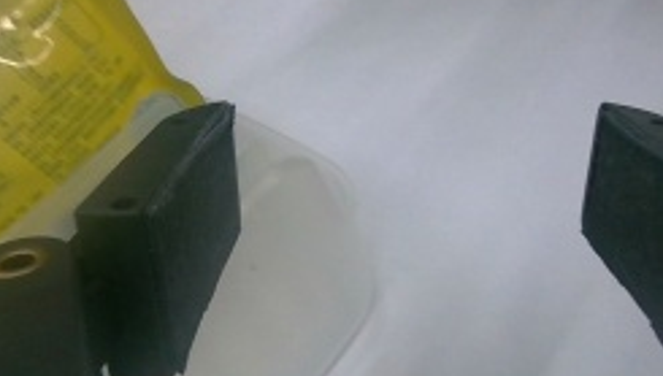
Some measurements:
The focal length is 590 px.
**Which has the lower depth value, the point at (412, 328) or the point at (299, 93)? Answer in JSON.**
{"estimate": "point at (412, 328)"}

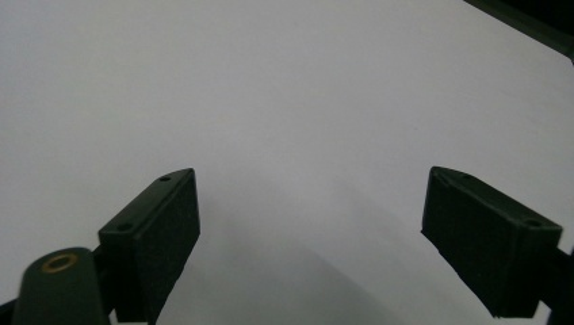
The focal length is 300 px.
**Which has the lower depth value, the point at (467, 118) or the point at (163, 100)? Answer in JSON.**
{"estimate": "point at (163, 100)"}

